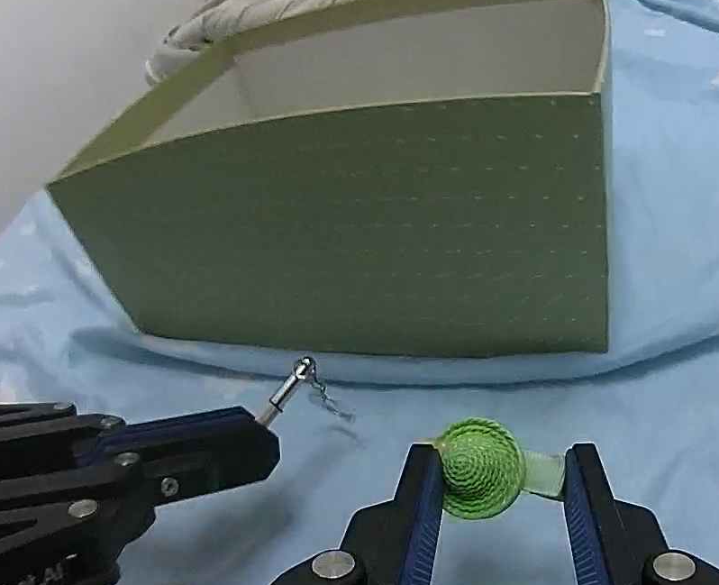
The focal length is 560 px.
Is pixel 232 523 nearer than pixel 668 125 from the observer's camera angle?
Yes

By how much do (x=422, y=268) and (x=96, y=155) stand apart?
0.610ft

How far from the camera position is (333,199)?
0.604 ft

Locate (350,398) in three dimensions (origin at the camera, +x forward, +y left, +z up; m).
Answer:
(0.219, 0.004, -0.042)

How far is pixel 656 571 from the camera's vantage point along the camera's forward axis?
0.07 m

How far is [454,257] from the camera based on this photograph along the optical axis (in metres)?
0.18

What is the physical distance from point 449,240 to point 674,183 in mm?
157

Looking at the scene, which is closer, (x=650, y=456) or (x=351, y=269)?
(x=650, y=456)

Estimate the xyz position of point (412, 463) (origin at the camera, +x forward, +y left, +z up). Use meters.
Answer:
(0.109, -0.010, -0.035)

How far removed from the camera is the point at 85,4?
113.2 centimetres

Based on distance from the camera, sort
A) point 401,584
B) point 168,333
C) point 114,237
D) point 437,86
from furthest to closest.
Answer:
point 437,86 > point 168,333 > point 114,237 > point 401,584

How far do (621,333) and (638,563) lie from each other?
132mm

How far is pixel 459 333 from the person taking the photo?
0.20 meters

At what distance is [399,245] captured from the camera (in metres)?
0.19

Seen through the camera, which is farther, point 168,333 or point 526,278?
point 168,333

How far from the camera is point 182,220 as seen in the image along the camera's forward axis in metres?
0.22

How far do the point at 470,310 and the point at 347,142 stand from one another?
0.07 meters

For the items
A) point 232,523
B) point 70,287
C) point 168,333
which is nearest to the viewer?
point 232,523

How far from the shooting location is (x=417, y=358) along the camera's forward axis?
0.719 feet

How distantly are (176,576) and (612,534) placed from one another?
0.16 metres

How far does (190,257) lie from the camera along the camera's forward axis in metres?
0.23

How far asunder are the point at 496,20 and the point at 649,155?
0.12 metres

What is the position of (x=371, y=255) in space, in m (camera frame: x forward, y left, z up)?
(0.194, -0.004, 0.013)
